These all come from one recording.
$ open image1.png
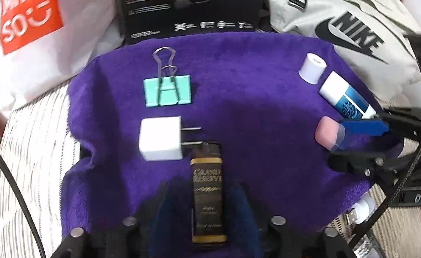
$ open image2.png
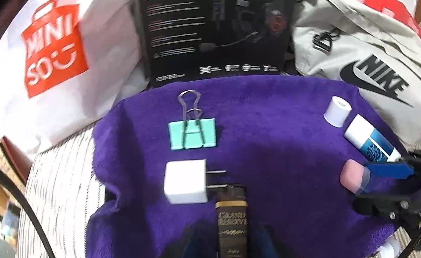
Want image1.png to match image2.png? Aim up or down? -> Up.
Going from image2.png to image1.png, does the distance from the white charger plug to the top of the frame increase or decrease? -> Decrease.
